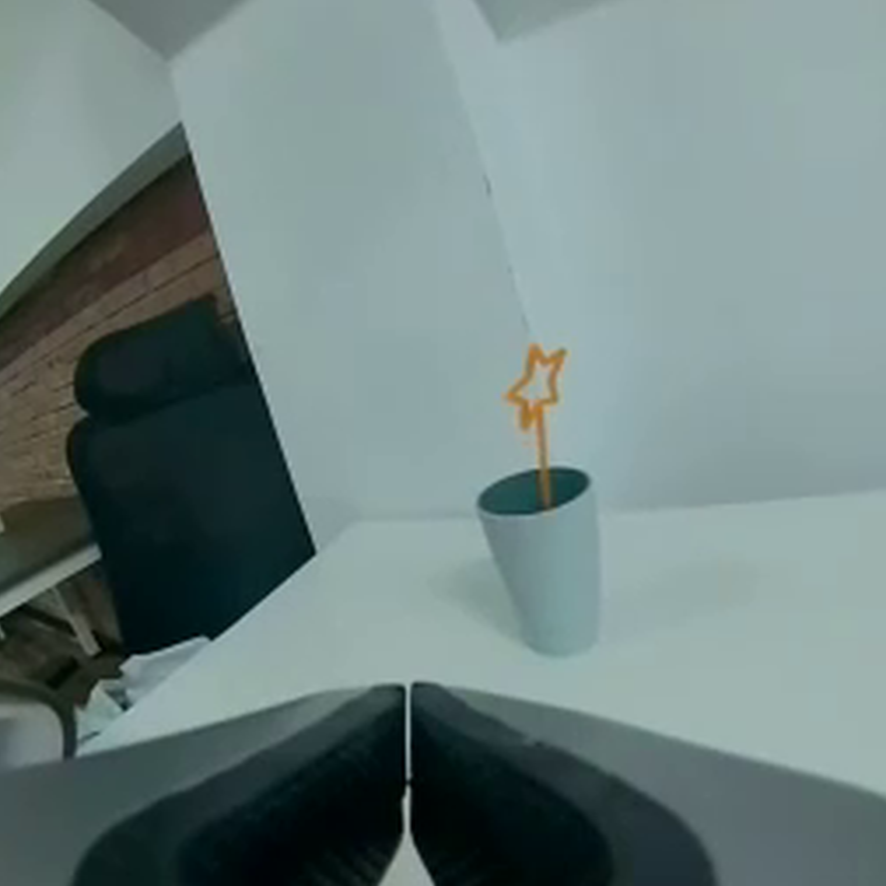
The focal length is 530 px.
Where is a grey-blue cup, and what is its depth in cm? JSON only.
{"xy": [544, 551], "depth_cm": 31.6}
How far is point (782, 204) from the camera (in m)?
0.493
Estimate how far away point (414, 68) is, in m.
0.474
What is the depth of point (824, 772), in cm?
19.3
